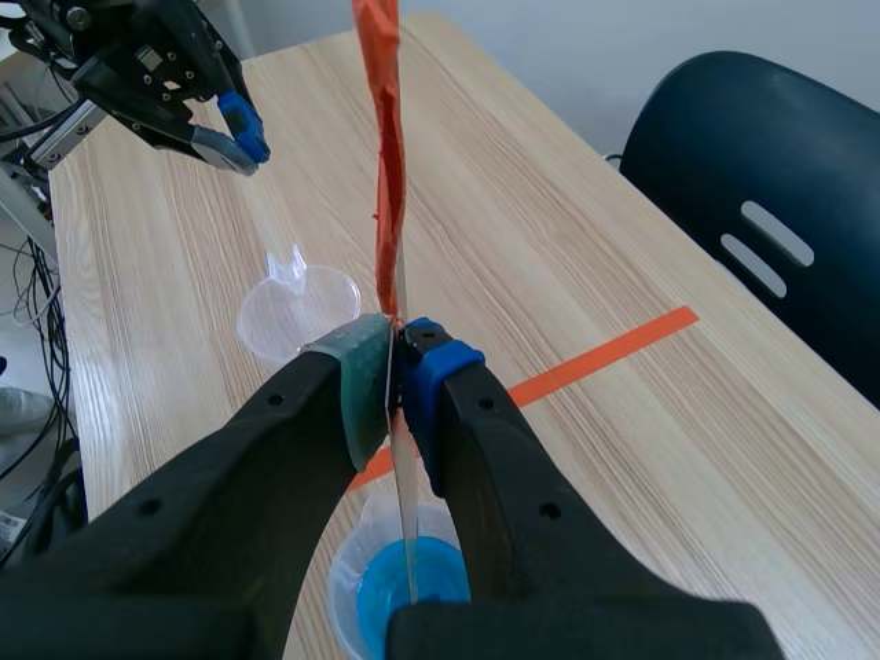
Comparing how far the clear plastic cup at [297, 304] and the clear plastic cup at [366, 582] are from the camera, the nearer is the clear plastic cup at [366, 582].
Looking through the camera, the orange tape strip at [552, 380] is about four hundred sixty-five millimetres away.
